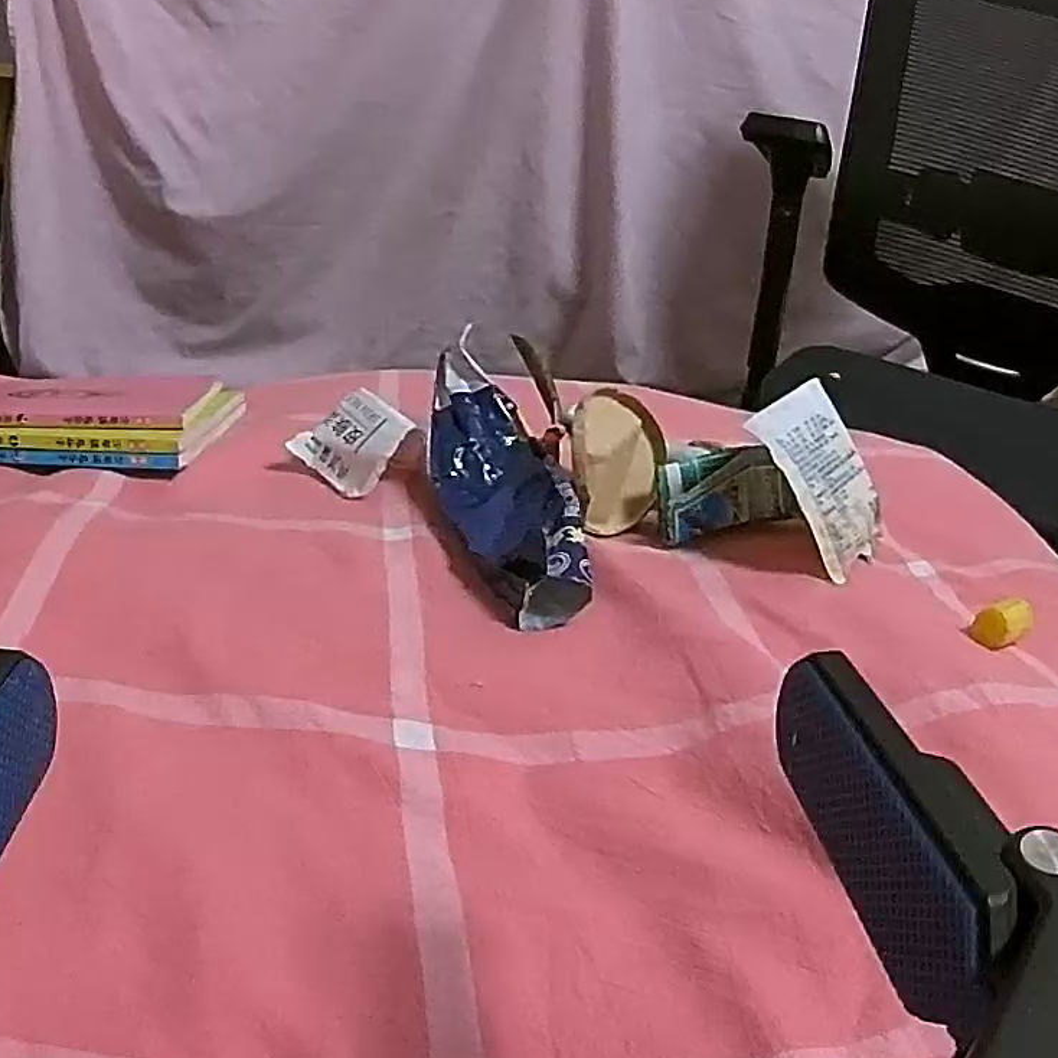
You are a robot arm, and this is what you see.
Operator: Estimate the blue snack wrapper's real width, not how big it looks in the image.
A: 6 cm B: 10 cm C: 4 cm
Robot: C: 4 cm
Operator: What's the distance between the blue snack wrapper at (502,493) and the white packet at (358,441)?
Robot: 6 cm
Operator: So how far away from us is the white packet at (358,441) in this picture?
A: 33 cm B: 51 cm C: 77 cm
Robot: A: 33 cm
